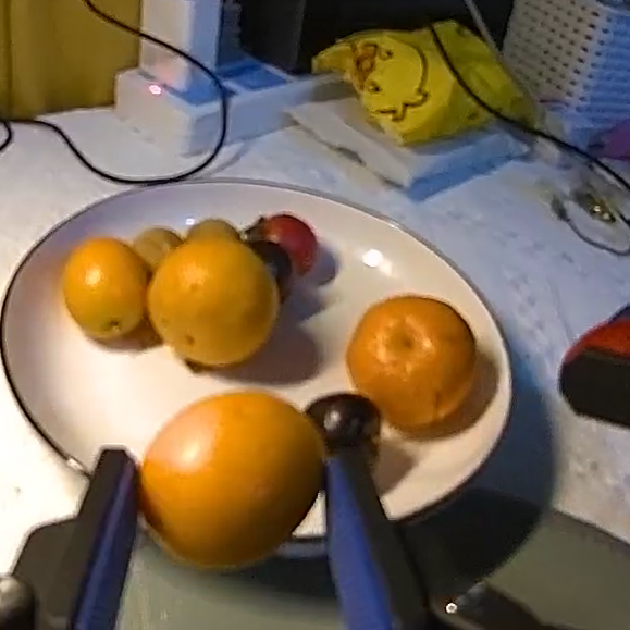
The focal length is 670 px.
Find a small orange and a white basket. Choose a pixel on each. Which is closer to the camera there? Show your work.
Small orange: at (415, 351), depth ≈ 20.7 cm
White basket: at (584, 57), depth ≈ 39.7 cm
Depths: 20.7 < 39.7
Closer: small orange
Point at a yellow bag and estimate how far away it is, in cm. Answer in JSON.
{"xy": [403, 82], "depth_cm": 35.4}
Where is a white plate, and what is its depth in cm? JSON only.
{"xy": [88, 395], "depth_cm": 21.7}
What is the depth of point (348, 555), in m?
0.099
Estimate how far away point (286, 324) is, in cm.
26.0
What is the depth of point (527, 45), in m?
0.445
